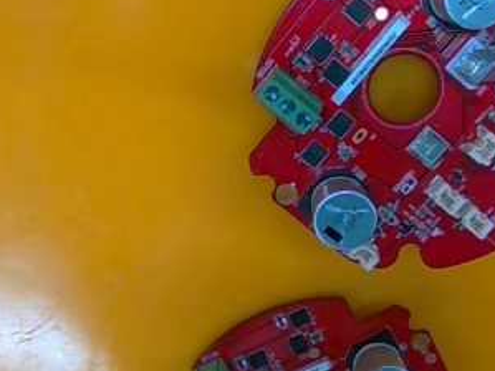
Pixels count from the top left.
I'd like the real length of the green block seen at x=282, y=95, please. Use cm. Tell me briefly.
About 1.7 centimetres, I think.
